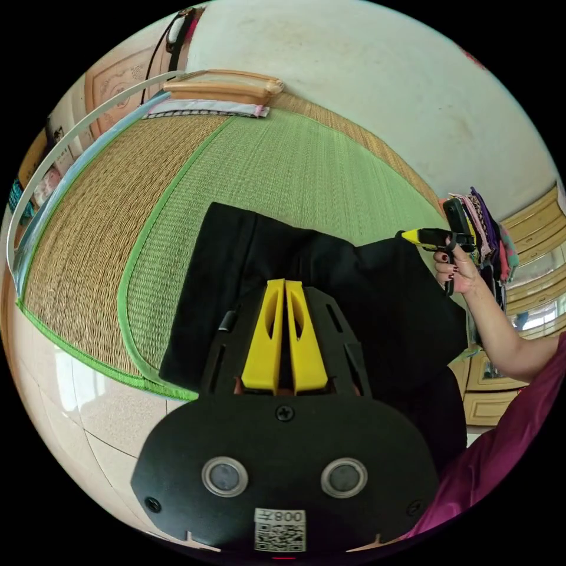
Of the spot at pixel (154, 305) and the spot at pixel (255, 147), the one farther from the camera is the spot at pixel (255, 147).
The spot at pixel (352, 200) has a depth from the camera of 0.471 metres.
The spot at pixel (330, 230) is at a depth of 0.400 metres.
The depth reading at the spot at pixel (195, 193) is 0.293 metres.
